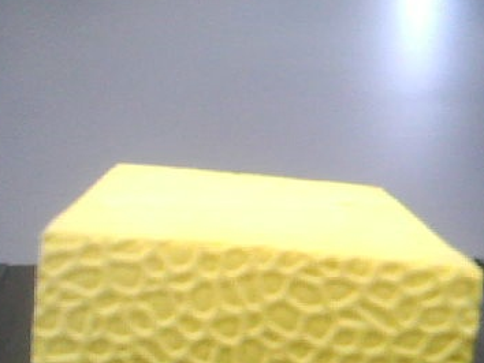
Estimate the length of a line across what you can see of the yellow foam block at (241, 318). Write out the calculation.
Real size: about 5.4 cm
Edge pixels: (33, 318), (479, 318)
Size in the image = 479 - 33 = 446 px
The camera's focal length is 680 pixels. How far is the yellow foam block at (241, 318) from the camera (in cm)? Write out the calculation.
Distance = focal length * real size / size in the image = 680 * 5.4 / 446 = 8.2 cm
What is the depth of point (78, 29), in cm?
246.0
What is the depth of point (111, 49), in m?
2.336
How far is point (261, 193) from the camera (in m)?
0.103
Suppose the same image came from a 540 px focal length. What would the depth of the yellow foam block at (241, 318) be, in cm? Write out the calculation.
Distance = focal length * real size / size in the image = 540 * 5.4 / 446 = 6.5 cm
